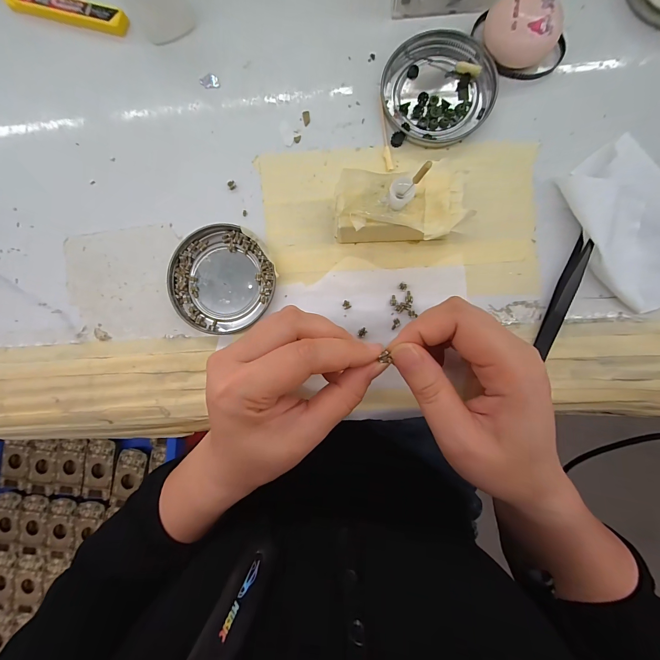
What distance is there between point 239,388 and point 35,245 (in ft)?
0.795

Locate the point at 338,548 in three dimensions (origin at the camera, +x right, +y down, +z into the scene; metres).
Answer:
(0.005, 0.138, 0.193)

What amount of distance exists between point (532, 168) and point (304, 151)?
0.166 meters

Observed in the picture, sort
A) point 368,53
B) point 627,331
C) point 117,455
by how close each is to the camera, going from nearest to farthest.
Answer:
point 627,331 < point 368,53 < point 117,455

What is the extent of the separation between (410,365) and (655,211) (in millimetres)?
209

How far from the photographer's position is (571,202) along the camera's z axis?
209mm

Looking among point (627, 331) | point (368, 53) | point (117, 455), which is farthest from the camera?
point (117, 455)

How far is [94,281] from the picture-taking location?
9.55 inches

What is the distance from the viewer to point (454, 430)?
5.97 inches

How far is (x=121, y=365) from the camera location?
233 millimetres

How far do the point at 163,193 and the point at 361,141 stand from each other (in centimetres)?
15.8

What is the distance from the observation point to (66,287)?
24.6cm

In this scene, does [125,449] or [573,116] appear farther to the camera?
[125,449]

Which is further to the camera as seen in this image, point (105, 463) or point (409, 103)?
point (105, 463)

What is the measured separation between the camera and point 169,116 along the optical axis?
239 mm

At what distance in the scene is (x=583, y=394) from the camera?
0.693ft

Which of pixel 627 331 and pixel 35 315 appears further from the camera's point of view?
pixel 35 315

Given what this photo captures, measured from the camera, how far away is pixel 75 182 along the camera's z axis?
0.242 metres

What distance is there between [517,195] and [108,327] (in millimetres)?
324

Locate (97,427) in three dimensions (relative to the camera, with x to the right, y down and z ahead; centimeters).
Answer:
(-18.2, 7.6, 23.9)

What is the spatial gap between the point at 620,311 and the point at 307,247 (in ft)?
0.736

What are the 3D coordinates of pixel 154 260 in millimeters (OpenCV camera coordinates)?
(-137, -54, 240)

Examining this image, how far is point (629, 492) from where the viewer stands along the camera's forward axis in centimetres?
104.2
